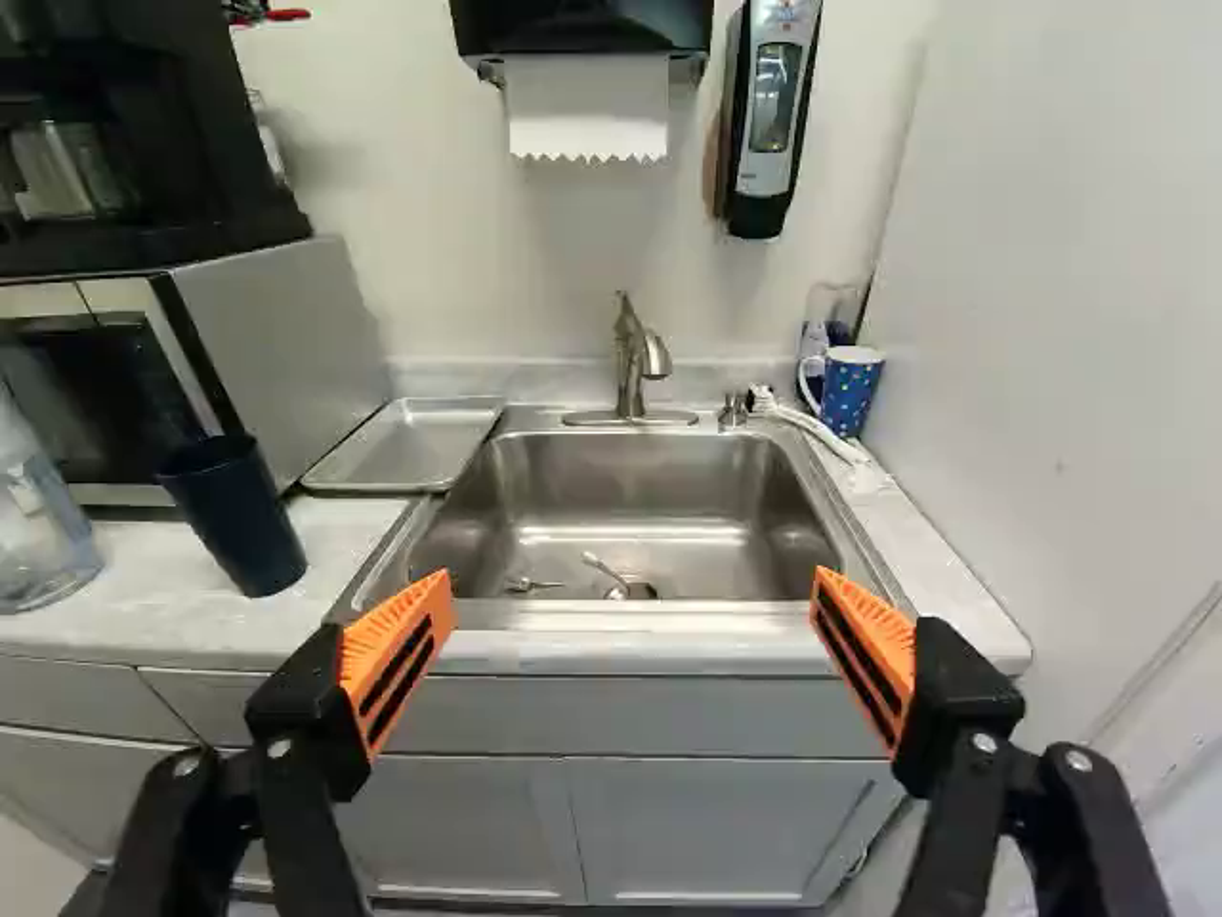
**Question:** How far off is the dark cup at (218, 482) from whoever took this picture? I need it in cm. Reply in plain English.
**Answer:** The dark cup at (218, 482) sits 42.9 centimeters from the camera.

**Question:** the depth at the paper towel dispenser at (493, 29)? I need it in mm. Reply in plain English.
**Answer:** The paper towel dispenser at (493, 29) has a depth from the camera of 500 millimeters.

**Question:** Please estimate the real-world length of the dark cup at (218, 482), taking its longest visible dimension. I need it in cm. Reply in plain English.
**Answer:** The overall length of the dark cup at (218, 482) works out to 17.8 centimeters.

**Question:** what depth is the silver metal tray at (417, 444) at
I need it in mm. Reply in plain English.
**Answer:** The silver metal tray at (417, 444) appears at a camera distance of 802 millimeters.

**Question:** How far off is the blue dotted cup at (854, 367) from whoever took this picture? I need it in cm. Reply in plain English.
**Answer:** Along the camera's viewing axis, the blue dotted cup at (854, 367) is 72.2 centimeters out.

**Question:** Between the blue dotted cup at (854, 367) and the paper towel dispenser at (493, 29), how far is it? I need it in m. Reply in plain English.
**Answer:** Straight-line distance, the paper towel dispenser at (493, 29) to the blue dotted cup at (854, 367): 0.647 meters.

